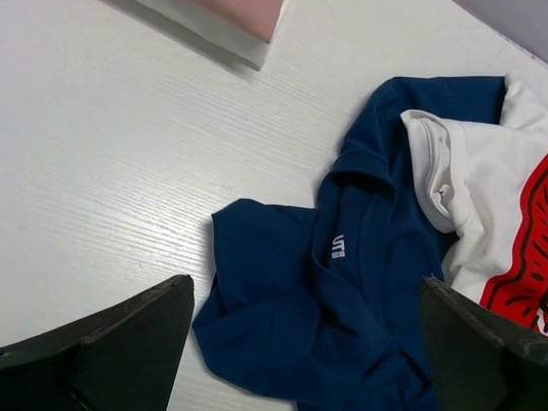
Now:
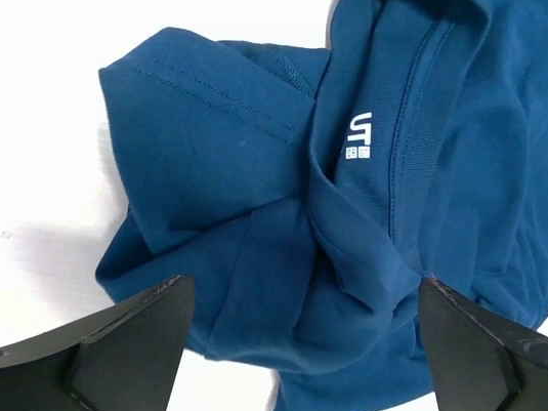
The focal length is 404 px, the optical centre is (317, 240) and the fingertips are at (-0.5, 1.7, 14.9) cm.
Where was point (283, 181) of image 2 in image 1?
[296, 277]
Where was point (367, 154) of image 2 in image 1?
[343, 254]
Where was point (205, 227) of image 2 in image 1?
[255, 300]
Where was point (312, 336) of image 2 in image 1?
[321, 355]
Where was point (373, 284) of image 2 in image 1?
[357, 322]
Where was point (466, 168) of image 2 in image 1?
[403, 266]
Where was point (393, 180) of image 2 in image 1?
[361, 269]
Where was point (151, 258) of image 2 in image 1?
[224, 316]
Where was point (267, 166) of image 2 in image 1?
[288, 268]
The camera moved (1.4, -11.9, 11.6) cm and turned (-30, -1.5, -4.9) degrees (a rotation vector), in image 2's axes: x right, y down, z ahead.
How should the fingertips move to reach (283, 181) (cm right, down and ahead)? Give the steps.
Same point in image 1: (296, 277)
Lens distortion: small
Corrected for the turn = (296, 277) rotated by (30, 1.5, 4.9) degrees = (312, 52)
Parallax in y = 52 - 181 = -129 px
Pixels from centre = 52 - 240 = -188 px
Depth = (focal length * move down - pixels from centre * move ahead) / parallax = (404 * (-11.9) - (-188) * 11.6) / (-129) = (-4807.6 - (-2180.8)) / (-129) = -2626.8 / (-129) = 20.4 cm
Right of the camera = (x - centre x) * depth / focal length = (283 - 317) * 20.4 / 404 = -1.7 cm
Down from the camera = (y - centre y) * depth / focal length = (181 - 240) * 20.4 / 404 = -3.0 cm
From the fingertips = (right, down, depth) - fingertips = (-1.7, -3.0, 20.4) - (-0.5, 1.7, 14.9) = (-1.2, -4.7, 5.5) cm
If I closed now, would that point be between the fingertips? no
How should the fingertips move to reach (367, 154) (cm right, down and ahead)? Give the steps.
Same point in image 1: (343, 254)
Lens distortion: small
Corrected for the turn = (343, 254) rotated by (30, 1.5, 4.9) degrees = (367, 28)
Parallax in y = 28 - 154 = -126 px
Pixels from centre = 28 - 240 = -212 px
Depth = (focal length * move down - pixels from centre * move ahead) / parallax = (404 * (-11.9) - (-212) * 11.6) / (-126) = (-4807.6 - (-2459.2)) / (-126) = -2348.4 / (-126) = 18.6 cm
Right of the camera = (x - centre x) * depth / focal length = (367 - 317) * 18.6 / 404 = 2.3 cm
Down from the camera = (y - centre y) * depth / focal length = (154 - 240) * 18.6 / 404 = -4.0 cm
From the fingertips = (right, down, depth) - fingertips = (2.3, -4.0, 18.6) - (-0.5, 1.7, 14.9) = (2.8, -5.7, 3.7) cm
If I closed now, would that point be between the fingertips? no
